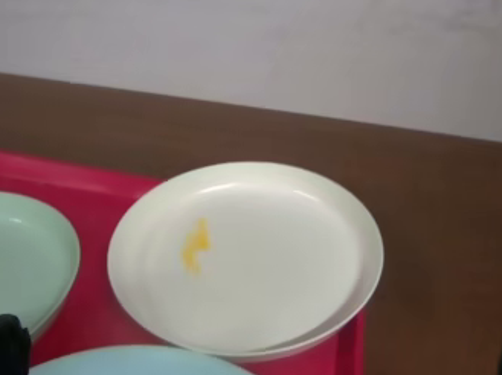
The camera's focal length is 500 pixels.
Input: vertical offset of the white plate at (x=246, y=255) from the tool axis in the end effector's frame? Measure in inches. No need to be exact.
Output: 5in down.
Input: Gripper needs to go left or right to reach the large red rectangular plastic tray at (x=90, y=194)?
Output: Left.
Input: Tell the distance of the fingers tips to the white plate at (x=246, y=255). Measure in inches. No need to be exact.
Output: 10in.
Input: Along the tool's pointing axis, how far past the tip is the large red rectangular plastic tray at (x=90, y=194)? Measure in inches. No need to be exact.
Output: 12in.
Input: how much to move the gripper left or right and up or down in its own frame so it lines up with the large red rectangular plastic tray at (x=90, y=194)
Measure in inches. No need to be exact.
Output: 6in left, 5in down.
